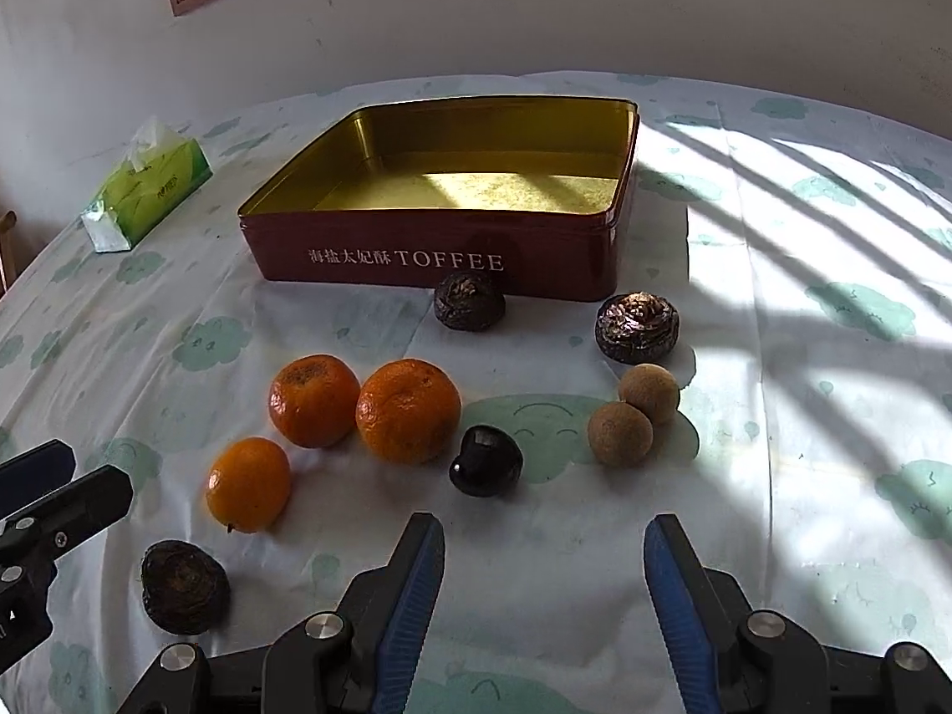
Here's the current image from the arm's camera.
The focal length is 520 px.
- If the camera were level and pointing due north, would the wrinkled fruit at (636, 327) be toward the west or east?
- East
- To slide the orange at (409, 410) toward the wrinkled fruit at (636, 327), which way should I push it, left or right, from the camera's view?
- Right
- If the photo were flipped upside down, which of the smooth dark round fruit at (487, 466) or the wrinkled fruit at (636, 327) would end up nearer the top edge?
- The smooth dark round fruit
